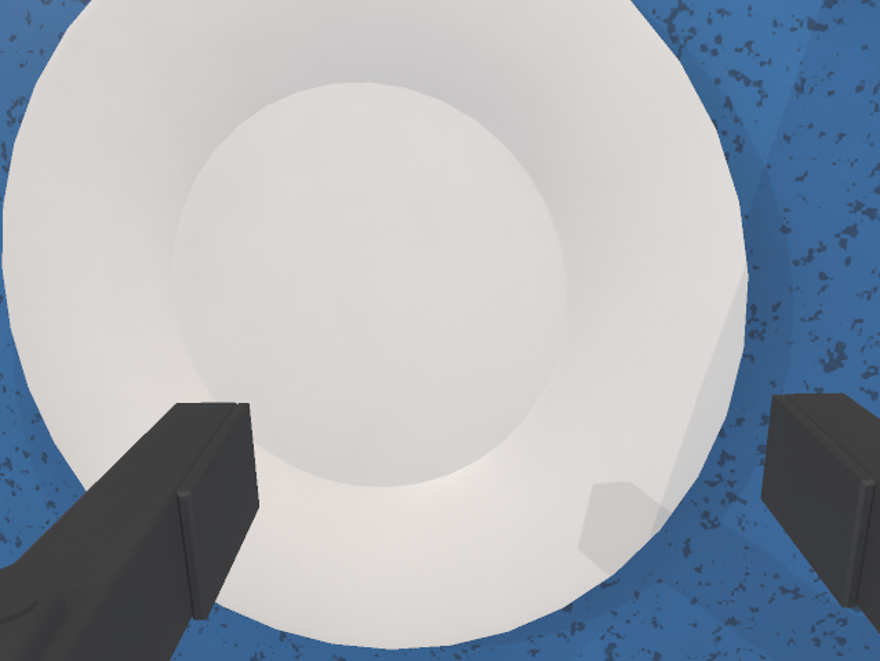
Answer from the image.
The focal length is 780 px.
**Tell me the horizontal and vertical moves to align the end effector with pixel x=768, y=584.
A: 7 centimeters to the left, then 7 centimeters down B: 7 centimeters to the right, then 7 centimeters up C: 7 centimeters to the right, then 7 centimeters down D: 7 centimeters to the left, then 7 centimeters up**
C

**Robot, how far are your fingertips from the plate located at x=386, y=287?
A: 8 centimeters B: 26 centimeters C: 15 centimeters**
A

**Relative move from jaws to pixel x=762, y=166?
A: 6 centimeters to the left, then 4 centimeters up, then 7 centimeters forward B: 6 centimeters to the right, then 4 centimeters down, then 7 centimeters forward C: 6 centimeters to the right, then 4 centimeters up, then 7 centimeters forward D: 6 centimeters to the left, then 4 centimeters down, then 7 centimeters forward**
C

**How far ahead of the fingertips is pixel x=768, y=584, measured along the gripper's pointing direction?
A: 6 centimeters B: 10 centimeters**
A

